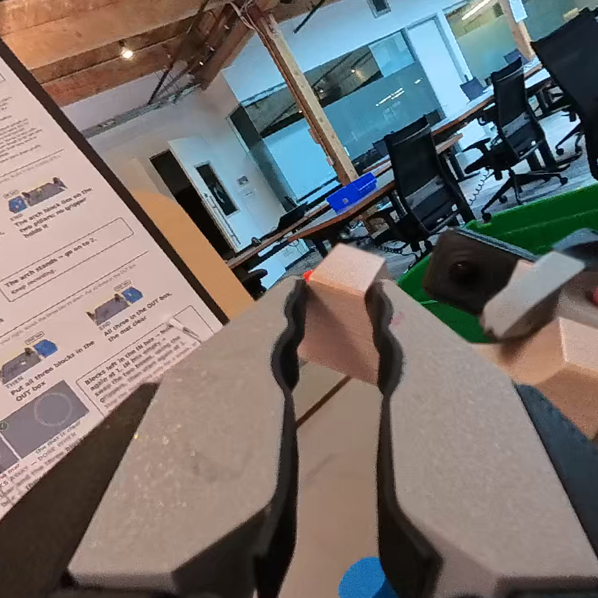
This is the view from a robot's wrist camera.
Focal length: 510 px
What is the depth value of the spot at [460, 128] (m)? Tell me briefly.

Estimated at 3.82 m.

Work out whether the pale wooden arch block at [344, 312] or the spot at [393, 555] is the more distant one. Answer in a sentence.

The pale wooden arch block at [344, 312] is further away.

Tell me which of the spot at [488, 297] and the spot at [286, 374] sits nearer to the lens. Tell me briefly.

Should be the spot at [286, 374].

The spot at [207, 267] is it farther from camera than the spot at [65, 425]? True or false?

true

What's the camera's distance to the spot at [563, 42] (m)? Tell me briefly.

About 2.14 m from the camera.

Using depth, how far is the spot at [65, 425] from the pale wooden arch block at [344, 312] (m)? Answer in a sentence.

I get 0.39 m.

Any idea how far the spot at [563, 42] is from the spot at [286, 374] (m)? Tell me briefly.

2.57 m or so.

